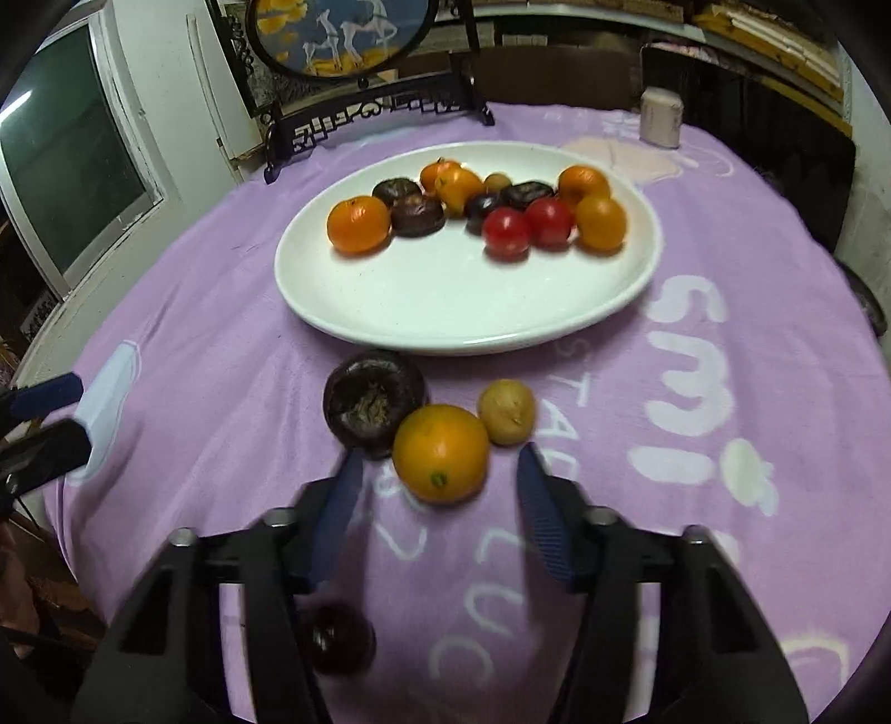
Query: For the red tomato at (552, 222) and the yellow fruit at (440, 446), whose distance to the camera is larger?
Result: The red tomato.
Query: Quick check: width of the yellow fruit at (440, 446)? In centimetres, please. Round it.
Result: 3 cm.
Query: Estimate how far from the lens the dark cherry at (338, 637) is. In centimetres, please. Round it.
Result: 8 cm.
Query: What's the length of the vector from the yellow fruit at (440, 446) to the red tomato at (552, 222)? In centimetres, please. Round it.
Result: 15 cm.
